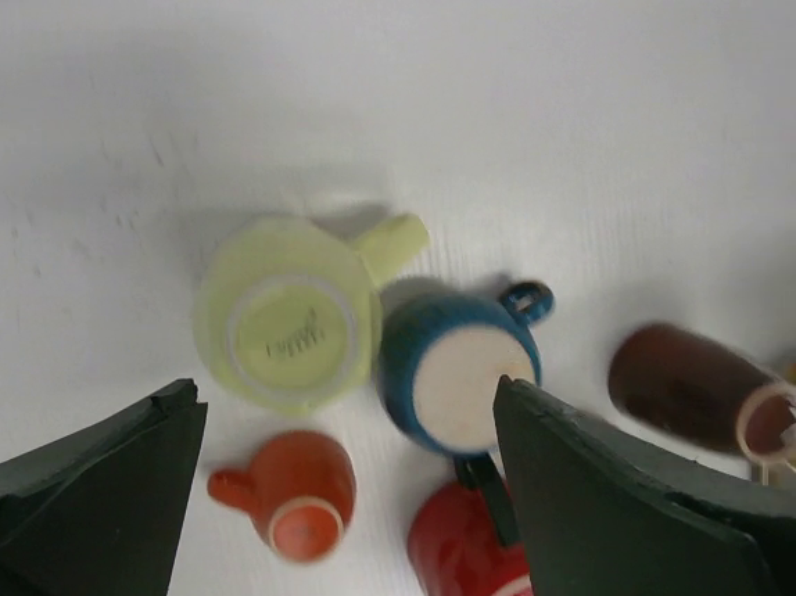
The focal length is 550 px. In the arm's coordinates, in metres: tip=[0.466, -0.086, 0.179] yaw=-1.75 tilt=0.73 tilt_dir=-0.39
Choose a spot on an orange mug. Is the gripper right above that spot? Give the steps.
Orange mug: pixel (294, 491)
Spot straight below the gripper: (327, 352)
Offset right in the picture ≈ -0.009 m
Offset up in the picture ≈ -0.086 m
Picture right, in the arm's axes = (cos(yaw), sin(yaw)) = (cos(-1.75), sin(-1.75)) = (-0.178, -0.984)
Picture up, in the arm's axes = (-sin(yaw), cos(yaw)) = (0.984, -0.178)
Move = offset right * picture right + offset up * picture up = -0.009 * (-0.178, -0.984) + (-0.086) * (0.984, -0.178) = (-0.083, 0.024) m
Goal = tip + move = (0.466, -0.086) + (-0.083, 0.024) = (0.383, -0.062) m
Length of the move = sqrt((-0.083)^2 + 0.024^2) = 0.086 m
Lined up (within 0.02 m)? 0.086 >= 0.02, so no
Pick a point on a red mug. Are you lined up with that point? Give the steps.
Red mug: pixel (473, 578)
Spot straight below the gripper: (327, 352)
Offset right in the picture ≈ 0.077 m
Offset up in the picture ≈ -0.127 m
Picture right, in the arm's axes = (cos(yaw), sin(yaw)) = (cos(-1.75), sin(-1.75)) = (-0.178, -0.984)
Picture up, in the arm's axes = (-sin(yaw), cos(yaw)) = (0.984, -0.178)
Move = offset right * picture right + offset up * picture up = 0.077 * (-0.178, -0.984) + (-0.127) * (0.984, -0.178) = (-0.139, -0.053) m
Goal = tip + move = (0.466, -0.086) + (-0.139, -0.053) = (0.327, -0.139) m
Length of the move = sqrt((-0.139)^2 + (-0.053)^2) = 0.149 m
Lined up (within 0.02 m)? 0.149 >= 0.02, so no
